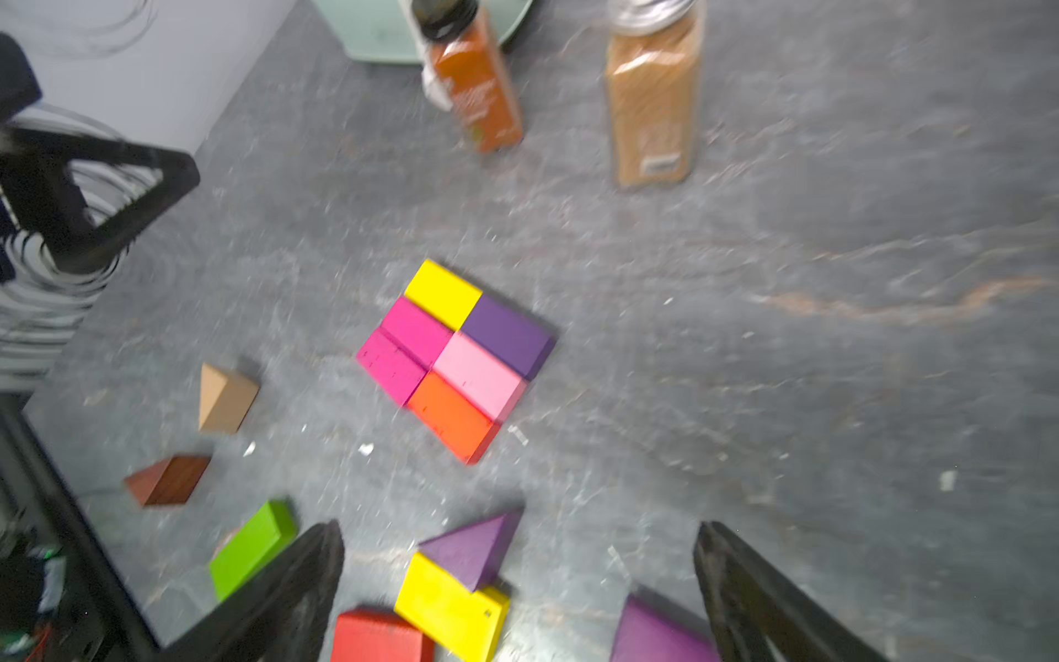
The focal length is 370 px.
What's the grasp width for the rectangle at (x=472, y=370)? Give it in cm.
3.1 centimeters
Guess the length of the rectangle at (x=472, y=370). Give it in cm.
6.2 centimeters
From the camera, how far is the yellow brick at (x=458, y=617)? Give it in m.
0.201 meters
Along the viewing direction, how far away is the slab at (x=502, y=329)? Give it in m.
0.248 meters
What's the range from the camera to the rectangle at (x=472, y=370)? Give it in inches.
9.7 inches
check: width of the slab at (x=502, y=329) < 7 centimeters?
Yes
